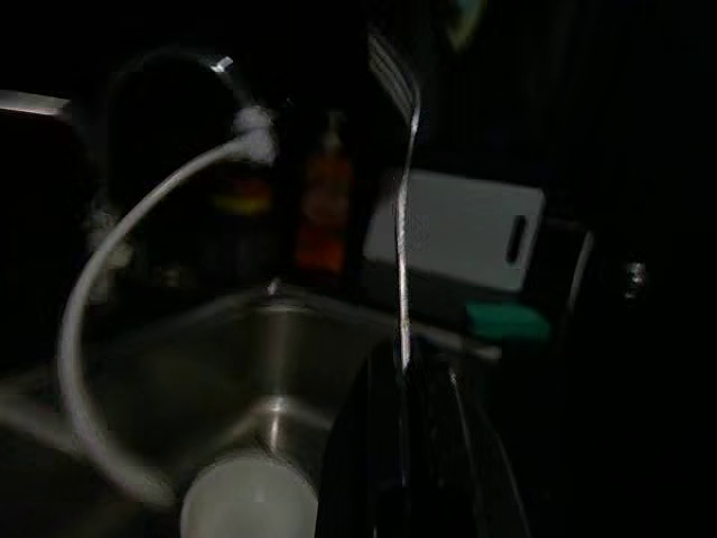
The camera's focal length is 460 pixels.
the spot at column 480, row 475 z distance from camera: 0.07 meters
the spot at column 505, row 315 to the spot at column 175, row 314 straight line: 0.42 meters
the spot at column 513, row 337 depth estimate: 0.59 meters
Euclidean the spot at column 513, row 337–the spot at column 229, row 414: 0.38 meters
